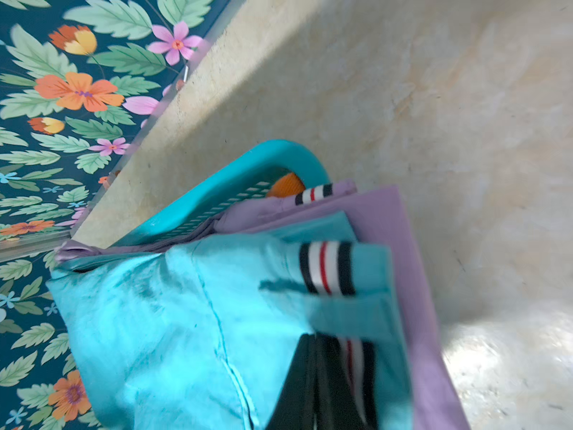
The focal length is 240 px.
Can you tell if the point at x=17, y=402 is closer to the camera than the point at x=447, y=169?
Answer: no
does the point at x=436, y=218 sit closer to the lens than the point at x=321, y=115 does
Answer: yes
Give me the depth of the point at x=301, y=385.
Answer: around 6.5 centimetres
depth of the point at x=278, y=215
Answer: around 12.3 centimetres
What's the depth to the point at x=365, y=81?
Answer: around 19.6 centimetres
